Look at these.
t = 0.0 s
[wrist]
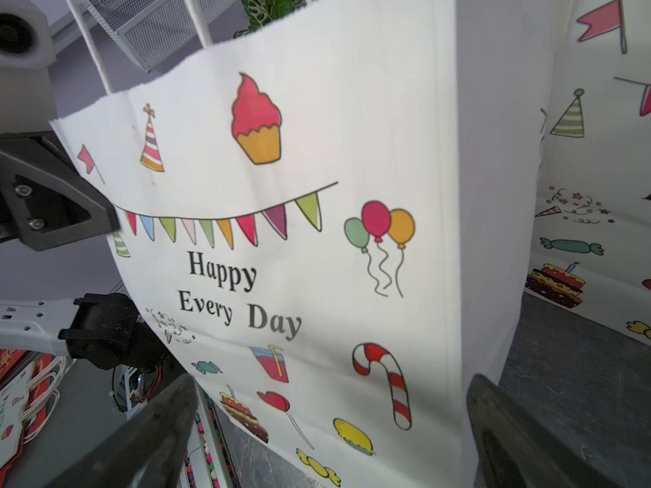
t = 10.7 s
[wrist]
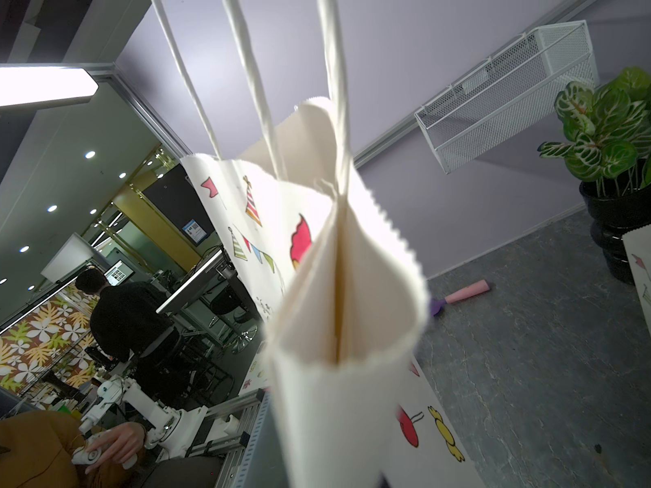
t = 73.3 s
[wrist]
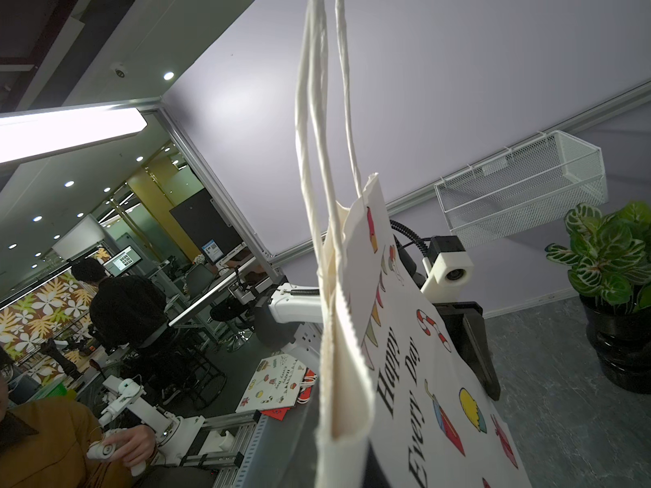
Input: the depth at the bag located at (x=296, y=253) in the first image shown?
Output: 10.2 cm.
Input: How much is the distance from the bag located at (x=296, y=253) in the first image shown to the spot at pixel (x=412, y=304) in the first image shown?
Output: 4.4 cm.
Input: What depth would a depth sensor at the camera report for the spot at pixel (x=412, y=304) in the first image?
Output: 8.8 cm.
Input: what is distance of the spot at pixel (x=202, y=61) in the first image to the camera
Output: 8.5 cm.
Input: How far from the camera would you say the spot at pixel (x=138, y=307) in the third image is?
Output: 238.4 cm.
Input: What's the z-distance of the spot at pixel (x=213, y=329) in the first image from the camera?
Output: 15.7 cm.
